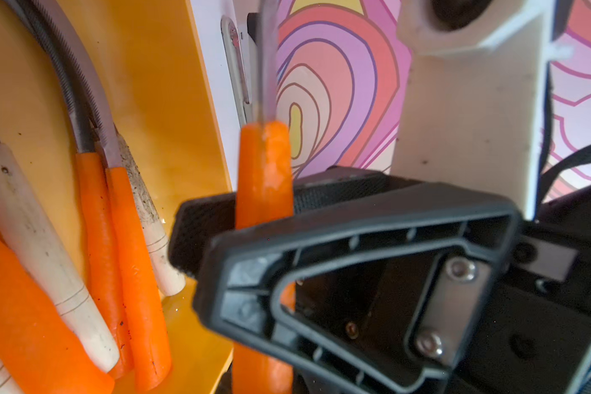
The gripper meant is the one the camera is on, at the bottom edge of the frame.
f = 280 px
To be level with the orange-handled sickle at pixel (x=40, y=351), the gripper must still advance 3.5 centimetres.
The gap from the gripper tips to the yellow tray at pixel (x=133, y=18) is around 24.1 centimetres.
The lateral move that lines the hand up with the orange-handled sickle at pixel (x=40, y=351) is 10.4 centimetres to the left.
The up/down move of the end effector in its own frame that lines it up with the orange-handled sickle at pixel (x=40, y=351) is 2.3 centimetres down.
